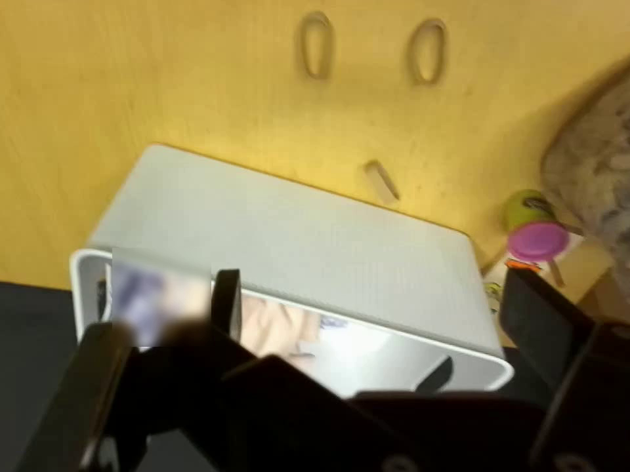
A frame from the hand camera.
Is the white bin at column 302, row 223 more than 100 centimeters from where the picture was taken? (yes/no)
No.
How far is the point at column 83, row 268 from me, looking through this camera in centimetres? A rough figure will do. Digits only.
39
How far from the camera would you say the point at column 403, row 309 is in centimetres? A rough figure will do. Digits only.
42
